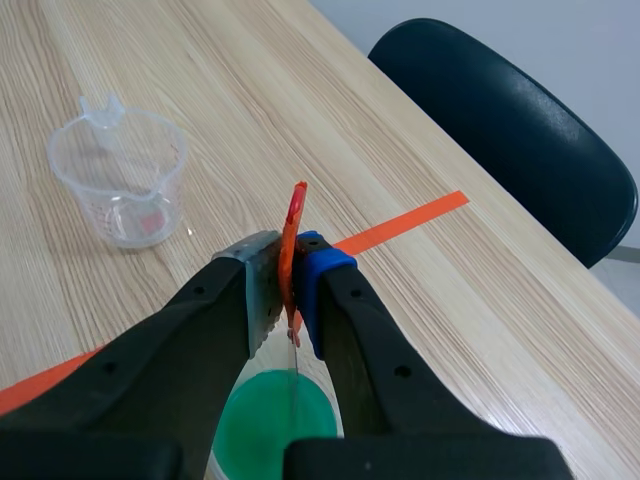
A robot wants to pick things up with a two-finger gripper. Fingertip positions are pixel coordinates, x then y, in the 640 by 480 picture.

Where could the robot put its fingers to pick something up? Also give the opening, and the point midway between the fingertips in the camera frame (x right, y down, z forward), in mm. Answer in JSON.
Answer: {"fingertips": [[143, 189], [210, 202]], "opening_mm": 52, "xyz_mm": [-116, -33, 306]}

